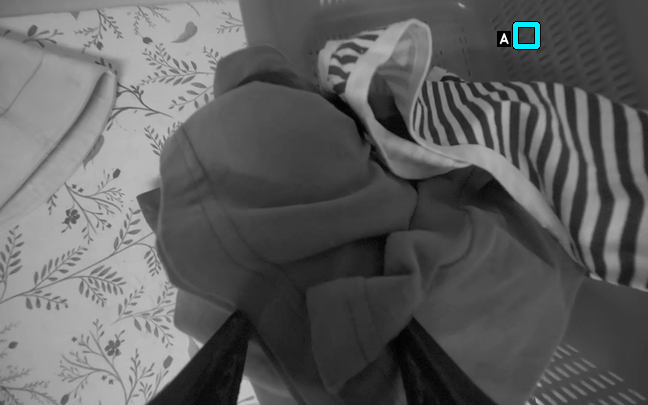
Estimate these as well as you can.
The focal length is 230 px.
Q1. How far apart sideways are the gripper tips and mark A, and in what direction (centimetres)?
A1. 18.3 centimetres to the right, roughly.

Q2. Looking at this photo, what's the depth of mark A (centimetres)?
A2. Estimated at 20.3 centimetres.

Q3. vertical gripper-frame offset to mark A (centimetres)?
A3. I'd say 12.0 centimetres up.

